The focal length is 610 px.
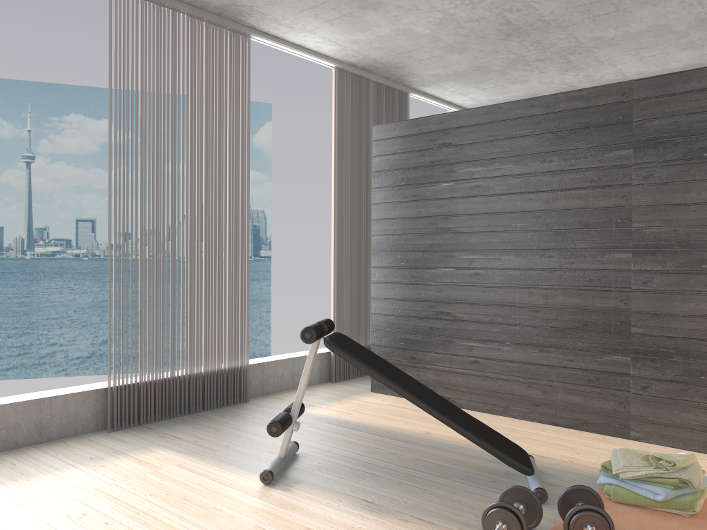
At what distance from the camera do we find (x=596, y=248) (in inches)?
148

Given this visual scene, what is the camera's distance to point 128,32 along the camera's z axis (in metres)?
3.81

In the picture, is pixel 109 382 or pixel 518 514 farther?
pixel 109 382

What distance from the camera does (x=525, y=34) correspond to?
460 centimetres

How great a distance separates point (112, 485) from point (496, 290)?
104 inches

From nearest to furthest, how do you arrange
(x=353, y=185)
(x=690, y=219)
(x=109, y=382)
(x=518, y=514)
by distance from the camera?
(x=518, y=514) < (x=690, y=219) < (x=109, y=382) < (x=353, y=185)

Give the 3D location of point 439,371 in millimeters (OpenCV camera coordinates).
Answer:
(634, 786, 4513)

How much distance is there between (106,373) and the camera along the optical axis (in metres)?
31.4

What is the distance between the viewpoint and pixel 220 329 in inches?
173

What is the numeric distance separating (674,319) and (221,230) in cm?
295

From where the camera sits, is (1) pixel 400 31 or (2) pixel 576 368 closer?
(2) pixel 576 368

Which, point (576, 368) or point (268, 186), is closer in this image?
point (576, 368)

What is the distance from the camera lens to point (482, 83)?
232 inches

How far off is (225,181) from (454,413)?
2.41 meters

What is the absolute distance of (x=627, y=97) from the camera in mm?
3649

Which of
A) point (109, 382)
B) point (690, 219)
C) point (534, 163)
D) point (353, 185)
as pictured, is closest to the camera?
point (690, 219)

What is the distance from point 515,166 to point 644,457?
6.78ft

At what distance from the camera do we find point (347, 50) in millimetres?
4961

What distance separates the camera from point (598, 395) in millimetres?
3764

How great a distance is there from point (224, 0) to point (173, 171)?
1.17 metres

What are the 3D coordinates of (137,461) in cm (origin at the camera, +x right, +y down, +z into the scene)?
(-114, 103, 321)

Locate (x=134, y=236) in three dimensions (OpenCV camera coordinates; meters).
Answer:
(-11.39, -1.49, 31.80)

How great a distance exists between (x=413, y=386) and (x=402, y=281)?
1815mm
